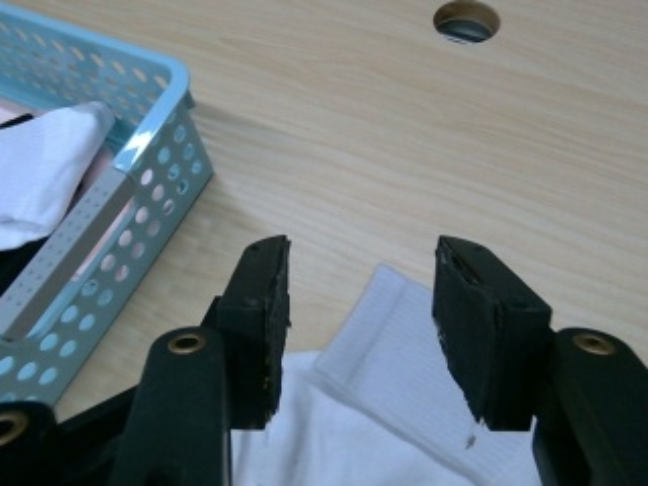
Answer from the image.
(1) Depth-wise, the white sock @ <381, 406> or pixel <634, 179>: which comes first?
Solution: The white sock @ <381, 406>
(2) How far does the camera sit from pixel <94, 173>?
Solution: ~27.3 centimetres
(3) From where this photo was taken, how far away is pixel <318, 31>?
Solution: ~33.8 centimetres
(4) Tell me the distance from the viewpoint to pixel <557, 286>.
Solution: ~23.9 centimetres
